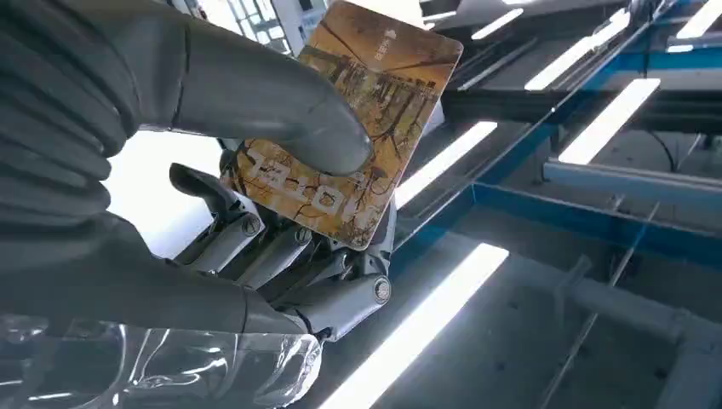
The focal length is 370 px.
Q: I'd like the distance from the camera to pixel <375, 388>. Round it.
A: 167 cm.
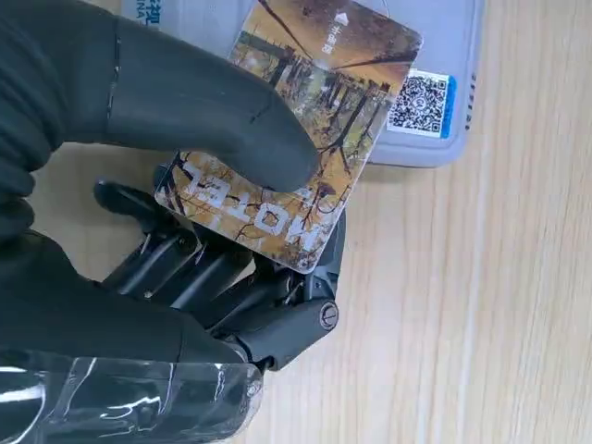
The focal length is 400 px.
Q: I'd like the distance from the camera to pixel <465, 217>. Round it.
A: 23 cm.
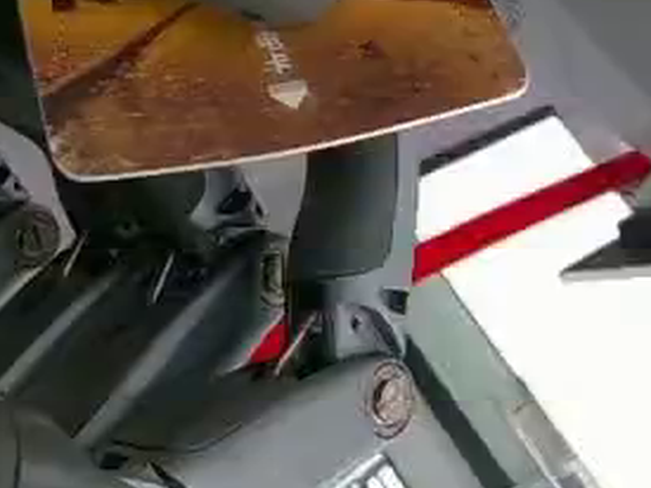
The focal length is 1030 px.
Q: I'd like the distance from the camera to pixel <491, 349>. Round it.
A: 363 cm.
